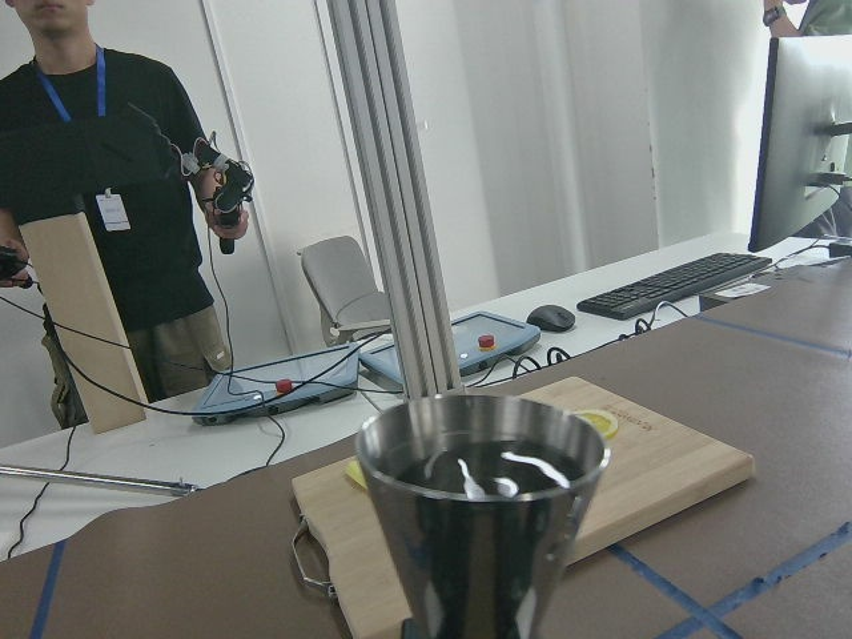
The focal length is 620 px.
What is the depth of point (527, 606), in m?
0.176
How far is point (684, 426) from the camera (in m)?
0.546
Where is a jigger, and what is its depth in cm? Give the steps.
Location: (483, 534)
Endpoints: (376, 514), (586, 514)
Size in the image = 586 − 376 = 210 px
True size ≈ 6.1 cm
Depth = focal length × true size / size in the image = 620 × 6.1 / 210 = 18.0 cm
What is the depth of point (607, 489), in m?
0.480
